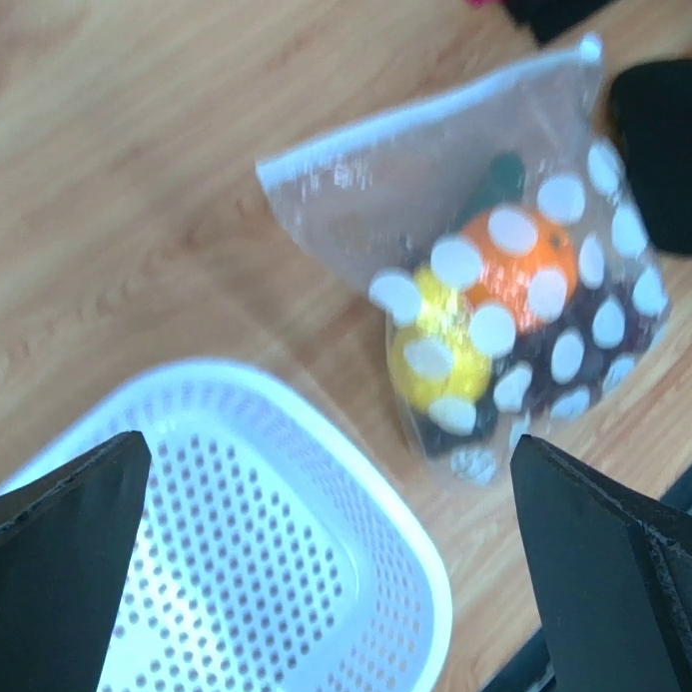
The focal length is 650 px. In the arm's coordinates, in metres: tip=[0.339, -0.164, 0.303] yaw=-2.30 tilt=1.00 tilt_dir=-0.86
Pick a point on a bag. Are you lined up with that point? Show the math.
Bag: pixel (486, 233)
Spot straight below the gripper: (240, 440)
Gap right in the picture ≈ 0.123 m
Gap up in the picture ≈ 0.117 m
Picture right, in the arm's axes = (cos(yaw), sin(yaw)) = (cos(-2.30), sin(-2.30)) = (-0.666, -0.746)
Picture up, in the arm's axes = (-sin(yaw), cos(yaw)) = (0.746, -0.666)
Move = gap right * picture right + gap up * picture up = 0.123 * (-0.666, -0.746) + 0.117 * (0.746, -0.666) = (0.005, -0.170) m
Target = tip + move = (0.339, -0.164) + (0.005, -0.170) = (0.344, -0.334) m
Distance to move = sqrt(0.005^2 + (-0.170)^2) = 0.170 m
Lined up (within 0.02 m)? 0.170 >= 0.02, so no
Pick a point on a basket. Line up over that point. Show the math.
Basket: pixel (287, 615)
Spot straight below the gripper: (240, 440)
Gap right in the picture ≈ 0.034 m
Gap up in the picture ≈ -0.116 m
Picture right, in the arm's axes = (cos(yaw), sin(yaw)) = (cos(-2.30), sin(-2.30)) = (-0.666, -0.746)
Picture up, in the arm's axes = (-sin(yaw), cos(yaw)) = (0.746, -0.666)
Move = gap right * picture right + gap up * picture up = 0.034 * (-0.666, -0.746) + (-0.116) * (0.746, -0.666) = (-0.109, 0.052) m
Target = tip + move = (0.339, -0.164) + (-0.109, 0.052) = (0.230, -0.112) m
Distance to move = sqrt((-0.109)^2 + 0.052^2) = 0.121 m
Already lined up (within 0.02 m)? 0.121 >= 0.02, so no
